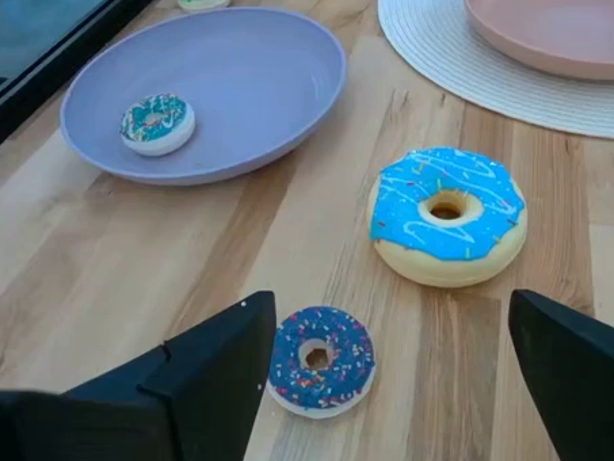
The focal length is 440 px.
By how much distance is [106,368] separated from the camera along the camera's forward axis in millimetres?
216

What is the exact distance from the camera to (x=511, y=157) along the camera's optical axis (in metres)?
0.26

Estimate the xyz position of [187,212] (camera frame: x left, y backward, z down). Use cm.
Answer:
(6.9, -26.9, -1.1)

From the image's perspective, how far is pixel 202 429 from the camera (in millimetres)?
70

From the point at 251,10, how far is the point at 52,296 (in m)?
0.26

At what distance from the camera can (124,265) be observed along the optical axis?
25.2cm

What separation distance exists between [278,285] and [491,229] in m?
0.11

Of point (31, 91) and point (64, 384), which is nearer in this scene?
point (64, 384)

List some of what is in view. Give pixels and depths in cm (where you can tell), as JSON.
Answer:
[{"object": "blue donut", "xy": [446, 214]}, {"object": "small purple sprinkled donut", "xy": [323, 357], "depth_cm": 19.3}]

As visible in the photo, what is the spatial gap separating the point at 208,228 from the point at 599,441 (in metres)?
0.22

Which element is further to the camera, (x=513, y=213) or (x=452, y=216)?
(x=452, y=216)

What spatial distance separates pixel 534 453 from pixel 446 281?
7.9 cm

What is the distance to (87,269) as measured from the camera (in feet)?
0.83

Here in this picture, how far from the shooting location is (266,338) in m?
0.10

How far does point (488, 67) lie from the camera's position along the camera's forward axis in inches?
12.14

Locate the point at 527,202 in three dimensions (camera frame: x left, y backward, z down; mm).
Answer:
(-124, -234, -16)

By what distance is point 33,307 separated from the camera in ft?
0.80

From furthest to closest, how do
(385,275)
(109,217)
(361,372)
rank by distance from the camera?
1. (109,217)
2. (385,275)
3. (361,372)
